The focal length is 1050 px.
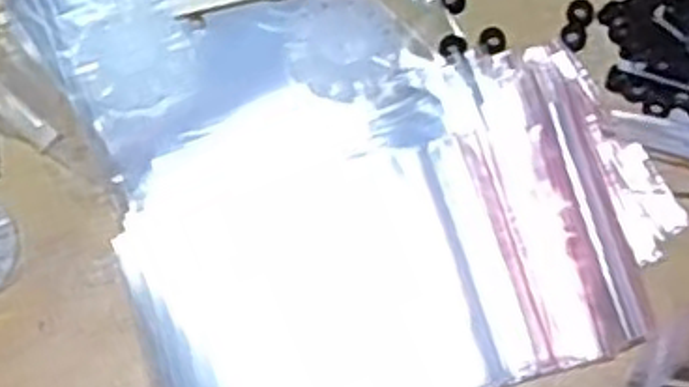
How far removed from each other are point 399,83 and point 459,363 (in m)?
0.099

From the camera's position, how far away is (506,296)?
0.339 meters

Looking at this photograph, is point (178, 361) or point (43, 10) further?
point (43, 10)

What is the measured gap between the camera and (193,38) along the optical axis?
1.230 ft

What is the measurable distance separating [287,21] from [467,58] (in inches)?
2.54

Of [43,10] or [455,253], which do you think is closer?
[455,253]

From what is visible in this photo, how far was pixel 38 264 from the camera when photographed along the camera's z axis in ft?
1.173

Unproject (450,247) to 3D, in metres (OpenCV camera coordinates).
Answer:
(0.035, 0.018, 0.344)

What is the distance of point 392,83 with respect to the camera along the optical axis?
362mm

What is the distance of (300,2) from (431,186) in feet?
0.272

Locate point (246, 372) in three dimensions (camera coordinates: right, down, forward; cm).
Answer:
(-3.2, 5.8, 33.7)

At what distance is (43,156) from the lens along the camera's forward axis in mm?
369

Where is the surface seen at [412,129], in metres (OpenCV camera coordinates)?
(0.023, -0.021, 0.355)

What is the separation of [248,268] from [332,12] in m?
0.097

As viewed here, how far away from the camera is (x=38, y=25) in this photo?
1.243 ft

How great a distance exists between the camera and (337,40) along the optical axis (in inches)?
14.51

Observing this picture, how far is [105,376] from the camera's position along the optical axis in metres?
0.344

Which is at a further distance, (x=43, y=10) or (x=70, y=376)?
(x=43, y=10)

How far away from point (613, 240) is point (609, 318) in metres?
0.027

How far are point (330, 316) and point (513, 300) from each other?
0.060m

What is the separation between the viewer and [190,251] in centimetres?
34.6
